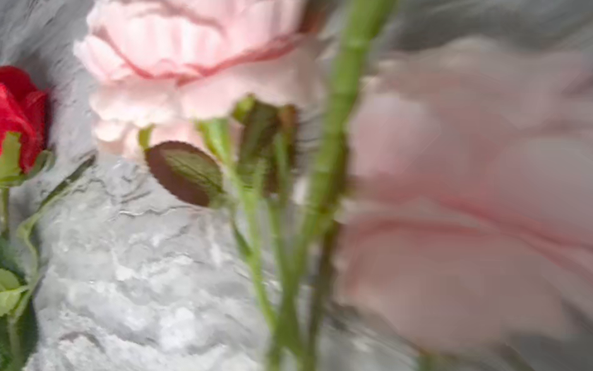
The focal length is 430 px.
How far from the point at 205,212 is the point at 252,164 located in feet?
0.169

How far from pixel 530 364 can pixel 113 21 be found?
130 mm

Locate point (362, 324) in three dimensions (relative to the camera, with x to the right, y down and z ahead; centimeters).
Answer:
(2.0, 4.1, 13.4)

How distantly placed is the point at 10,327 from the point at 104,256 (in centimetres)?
7.6

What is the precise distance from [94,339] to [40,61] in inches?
6.27

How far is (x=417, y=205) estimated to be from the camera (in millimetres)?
90

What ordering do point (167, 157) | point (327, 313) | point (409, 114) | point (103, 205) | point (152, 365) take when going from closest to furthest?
point (409, 114), point (167, 157), point (327, 313), point (152, 365), point (103, 205)

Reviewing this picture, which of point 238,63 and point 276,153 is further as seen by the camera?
point 276,153

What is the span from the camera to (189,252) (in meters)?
0.173

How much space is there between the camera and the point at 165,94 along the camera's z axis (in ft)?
0.323

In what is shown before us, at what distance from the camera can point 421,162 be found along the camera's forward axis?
3.51 inches

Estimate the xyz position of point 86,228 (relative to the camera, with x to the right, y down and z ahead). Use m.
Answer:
(-0.111, 0.021, 0.209)

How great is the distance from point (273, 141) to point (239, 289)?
5.9cm

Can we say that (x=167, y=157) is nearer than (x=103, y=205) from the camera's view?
Yes

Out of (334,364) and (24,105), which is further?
(24,105)

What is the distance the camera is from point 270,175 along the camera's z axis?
0.459 feet

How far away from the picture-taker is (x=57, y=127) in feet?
0.752

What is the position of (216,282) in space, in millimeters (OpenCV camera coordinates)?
(-32, 36, 164)

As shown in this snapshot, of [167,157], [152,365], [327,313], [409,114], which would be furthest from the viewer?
[152,365]

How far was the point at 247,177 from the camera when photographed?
0.129 meters

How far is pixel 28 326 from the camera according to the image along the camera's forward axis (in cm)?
22.2

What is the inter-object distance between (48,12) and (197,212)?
16.8 cm

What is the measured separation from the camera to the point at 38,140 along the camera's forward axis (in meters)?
0.220
